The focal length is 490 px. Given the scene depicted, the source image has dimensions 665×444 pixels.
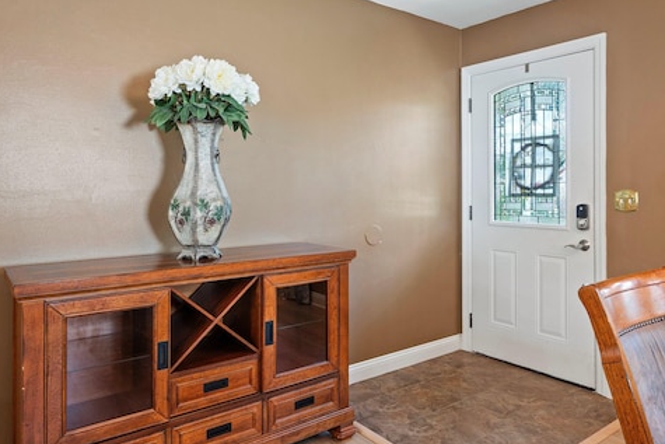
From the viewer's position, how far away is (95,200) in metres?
2.28

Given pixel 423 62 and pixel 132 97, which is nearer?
pixel 132 97

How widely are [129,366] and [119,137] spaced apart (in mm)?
1021

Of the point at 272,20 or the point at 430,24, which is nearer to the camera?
the point at 272,20

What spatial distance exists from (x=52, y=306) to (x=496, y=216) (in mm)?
2692

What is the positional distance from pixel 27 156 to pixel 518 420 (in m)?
2.66

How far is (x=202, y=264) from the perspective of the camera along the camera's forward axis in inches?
82.0

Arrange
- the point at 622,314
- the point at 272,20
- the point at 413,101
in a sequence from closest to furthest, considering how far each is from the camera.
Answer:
the point at 622,314
the point at 272,20
the point at 413,101

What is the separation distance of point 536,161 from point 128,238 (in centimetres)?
246

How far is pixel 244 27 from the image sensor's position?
8.63ft

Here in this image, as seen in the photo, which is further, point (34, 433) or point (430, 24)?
point (430, 24)

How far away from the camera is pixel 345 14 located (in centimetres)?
298

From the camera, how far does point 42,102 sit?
7.06 ft

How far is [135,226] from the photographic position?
2.36 meters

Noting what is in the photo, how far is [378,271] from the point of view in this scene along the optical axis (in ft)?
10.5

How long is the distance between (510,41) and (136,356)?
9.61ft

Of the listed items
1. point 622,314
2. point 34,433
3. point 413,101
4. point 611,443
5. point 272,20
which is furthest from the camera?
point 413,101

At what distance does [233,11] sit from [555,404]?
9.23 ft

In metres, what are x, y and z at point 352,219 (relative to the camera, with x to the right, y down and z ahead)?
(0.13, -0.02, 3.08)

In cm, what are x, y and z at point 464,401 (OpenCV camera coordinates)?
(77, 104, 281)

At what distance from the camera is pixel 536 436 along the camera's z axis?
2.39 meters

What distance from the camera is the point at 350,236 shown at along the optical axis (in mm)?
3076

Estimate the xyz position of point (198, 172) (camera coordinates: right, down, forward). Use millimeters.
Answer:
(-581, -216, 2176)
